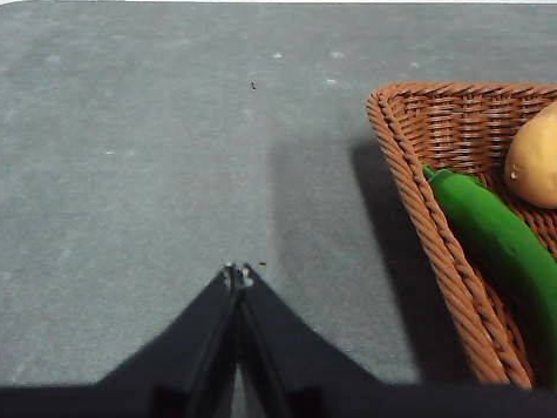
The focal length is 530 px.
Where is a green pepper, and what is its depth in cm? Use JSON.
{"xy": [511, 267], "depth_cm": 25.7}
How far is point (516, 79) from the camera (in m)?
0.53
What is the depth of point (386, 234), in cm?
33.1
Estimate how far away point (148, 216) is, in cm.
34.3
